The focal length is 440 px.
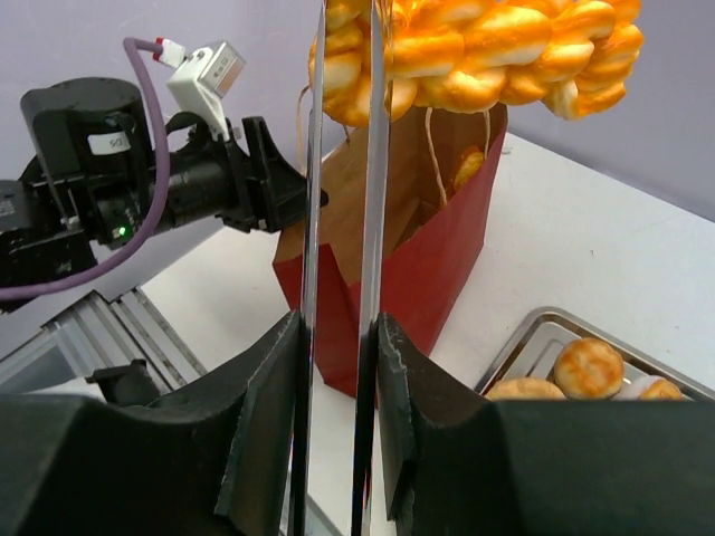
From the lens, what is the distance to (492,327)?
613 millimetres

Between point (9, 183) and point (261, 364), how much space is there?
319 mm

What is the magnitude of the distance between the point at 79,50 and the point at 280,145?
37.3 cm

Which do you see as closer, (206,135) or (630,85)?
(206,135)

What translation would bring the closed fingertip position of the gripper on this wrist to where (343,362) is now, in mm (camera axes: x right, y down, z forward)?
(-11, 89, 378)

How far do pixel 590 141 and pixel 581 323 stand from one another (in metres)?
0.351

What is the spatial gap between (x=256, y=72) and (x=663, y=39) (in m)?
0.601

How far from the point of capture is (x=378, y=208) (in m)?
0.146

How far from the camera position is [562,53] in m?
0.220

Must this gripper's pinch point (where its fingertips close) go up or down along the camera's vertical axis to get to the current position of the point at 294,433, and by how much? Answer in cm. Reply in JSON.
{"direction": "down", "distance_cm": 2.7}

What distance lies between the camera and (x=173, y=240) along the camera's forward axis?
2.583ft

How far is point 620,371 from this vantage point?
0.515 metres

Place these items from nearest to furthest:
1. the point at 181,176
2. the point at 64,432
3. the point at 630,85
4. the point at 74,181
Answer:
the point at 64,432 < the point at 74,181 < the point at 181,176 < the point at 630,85

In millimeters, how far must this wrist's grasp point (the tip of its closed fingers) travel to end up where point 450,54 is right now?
146

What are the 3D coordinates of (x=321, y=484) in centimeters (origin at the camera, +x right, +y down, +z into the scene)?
(-4.4, 25.1, 52.1)

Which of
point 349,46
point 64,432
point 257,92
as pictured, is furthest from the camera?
point 257,92

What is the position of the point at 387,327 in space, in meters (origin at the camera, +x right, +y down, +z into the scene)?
(0.008, 0.015, 0.125)

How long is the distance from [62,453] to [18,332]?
32.78 inches

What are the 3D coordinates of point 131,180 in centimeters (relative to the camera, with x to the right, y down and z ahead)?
(-16.3, -6.8, 31.2)

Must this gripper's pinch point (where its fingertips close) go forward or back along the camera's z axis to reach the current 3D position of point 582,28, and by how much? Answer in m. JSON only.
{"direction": "forward", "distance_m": 0.069}

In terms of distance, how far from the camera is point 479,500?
0.116 feet

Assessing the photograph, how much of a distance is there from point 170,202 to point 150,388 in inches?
10.05

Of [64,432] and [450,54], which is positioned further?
[450,54]

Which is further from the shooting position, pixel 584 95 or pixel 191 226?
pixel 191 226

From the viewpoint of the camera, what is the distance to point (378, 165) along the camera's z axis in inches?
5.69

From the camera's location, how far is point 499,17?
0.679 ft

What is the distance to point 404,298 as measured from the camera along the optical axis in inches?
16.77
